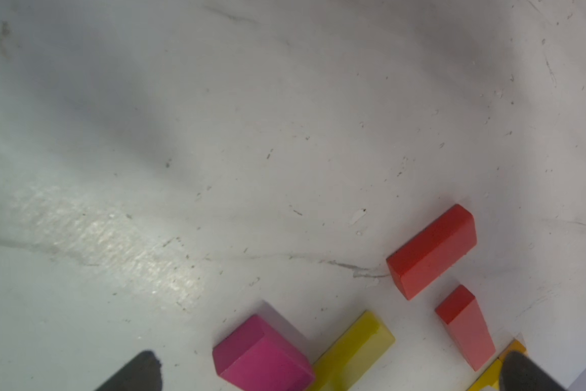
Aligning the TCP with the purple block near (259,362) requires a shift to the left.
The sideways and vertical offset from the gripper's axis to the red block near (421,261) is 53 mm right and 48 mm down.
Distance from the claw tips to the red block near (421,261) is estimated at 124 mm.
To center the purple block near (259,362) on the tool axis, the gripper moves 38 mm left and 70 mm down.
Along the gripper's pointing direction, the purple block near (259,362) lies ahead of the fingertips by 54 mm.
